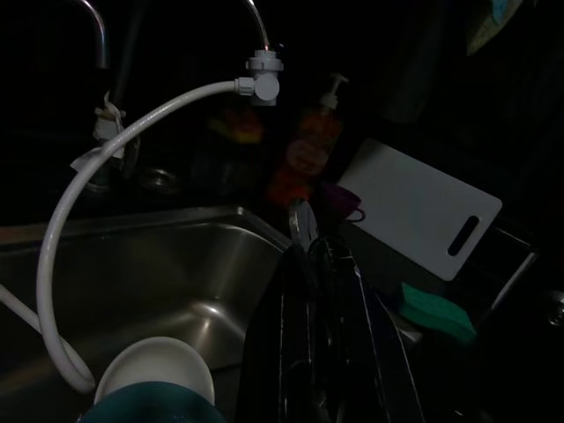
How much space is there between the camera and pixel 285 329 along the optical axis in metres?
0.07

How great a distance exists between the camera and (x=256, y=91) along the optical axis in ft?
1.27

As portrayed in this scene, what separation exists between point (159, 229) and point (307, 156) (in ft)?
1.00

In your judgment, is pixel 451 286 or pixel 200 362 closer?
pixel 200 362

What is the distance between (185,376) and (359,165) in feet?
1.88

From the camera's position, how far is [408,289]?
569mm

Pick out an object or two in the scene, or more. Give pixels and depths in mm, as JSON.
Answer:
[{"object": "bowl", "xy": [154, 386], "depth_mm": 440}]

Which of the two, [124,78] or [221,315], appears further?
[221,315]

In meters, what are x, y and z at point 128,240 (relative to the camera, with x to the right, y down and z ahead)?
(-0.209, 0.041, 0.478)

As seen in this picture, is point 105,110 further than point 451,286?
No

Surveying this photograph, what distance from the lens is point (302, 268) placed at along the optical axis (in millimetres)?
81

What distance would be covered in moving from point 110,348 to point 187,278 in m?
0.15

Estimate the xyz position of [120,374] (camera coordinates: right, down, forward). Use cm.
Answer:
(-19.9, 20.1, 43.1)

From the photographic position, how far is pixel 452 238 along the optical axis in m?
0.74

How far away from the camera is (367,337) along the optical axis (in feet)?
0.23

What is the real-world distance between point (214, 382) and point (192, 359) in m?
0.08

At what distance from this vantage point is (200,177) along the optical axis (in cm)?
63.6

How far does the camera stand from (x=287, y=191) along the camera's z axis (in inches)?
27.48
